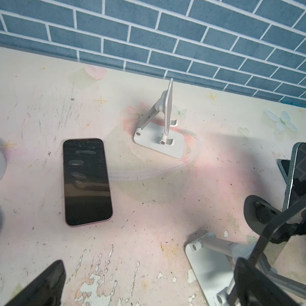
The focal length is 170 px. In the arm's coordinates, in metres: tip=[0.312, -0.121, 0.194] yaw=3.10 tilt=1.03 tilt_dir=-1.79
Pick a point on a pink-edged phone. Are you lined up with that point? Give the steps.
Pink-edged phone: at (86, 182)
Going straight down, the gripper lands at: (110, 274)
Offset right in the picture ≈ -0.054 m
Offset up in the picture ≈ 0.126 m
Picture right, in the arm's axes = (cos(yaw), sin(yaw)) = (cos(3.10), sin(3.10)) = (-0.999, 0.042)
Picture up, in the arm's axes = (-sin(yaw), cos(yaw)) = (-0.042, -0.999)
Move = offset right · picture right + offset up · picture up = -0.054 · (-0.999, 0.042) + 0.126 · (-0.042, -0.999) = (0.049, -0.128) m
New position = tip + move = (0.312, -0.121) + (0.049, -0.128) = (0.361, -0.249) m
Distance to move = √(0.049² + (-0.128)²) = 0.137 m
Lined up (within 0.02 m)? 0.137 ≥ 0.02, so no
